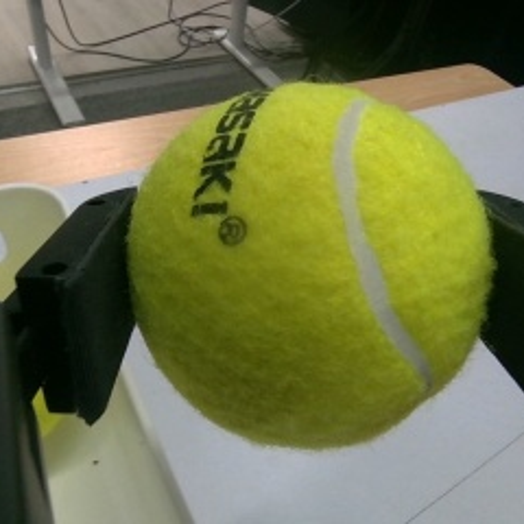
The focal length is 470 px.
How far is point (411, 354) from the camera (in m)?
0.076
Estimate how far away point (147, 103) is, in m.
1.665
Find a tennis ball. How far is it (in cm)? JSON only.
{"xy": [311, 263], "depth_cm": 7.1}
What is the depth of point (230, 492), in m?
0.224
